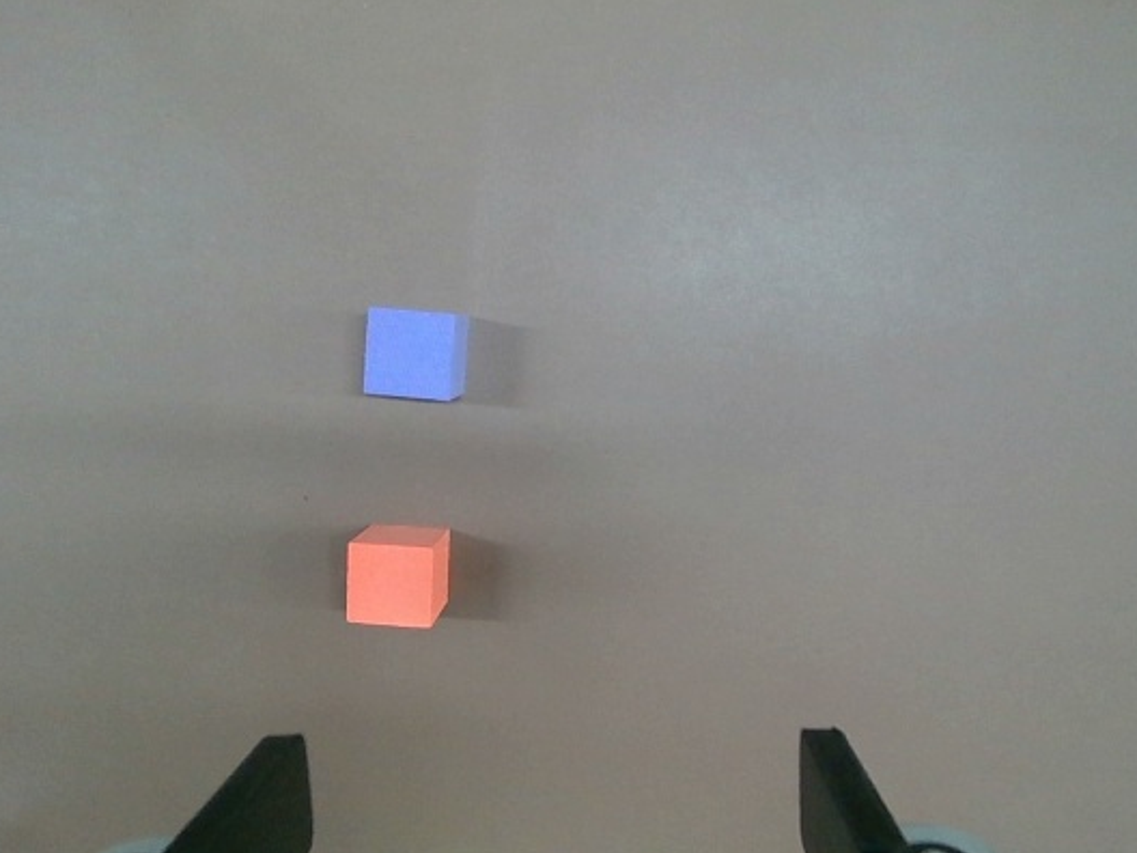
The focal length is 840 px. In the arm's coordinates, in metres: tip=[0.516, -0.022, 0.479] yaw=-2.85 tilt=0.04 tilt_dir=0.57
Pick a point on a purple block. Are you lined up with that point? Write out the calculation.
Purple block: pixel (416, 350)
Spot straight below the gripper: (613, 441)
Offset right in the picture: about -0.133 m
Offset up in the picture: about 0.072 m
Picture right, in the arm's axes = (cos(yaw), sin(yaw)) = (cos(-2.85), sin(-2.85)) = (-0.958, -0.287)
Picture up, in the arm's axes = (-sin(yaw), cos(yaw)) = (0.287, -0.958)
Move = offset right * picture right + offset up * picture up = -0.133 * (-0.958, -0.287) + 0.072 * (0.287, -0.958) = (0.148, -0.031) m
Target = tip + move = (0.516, -0.022) + (0.148, -0.031) = (0.664, -0.053) m
Length of the move = sqrt(0.148^2 + (-0.031)^2) = 0.151 m
Lined up (within 0.02 m)? 0.151 >= 0.02, so no
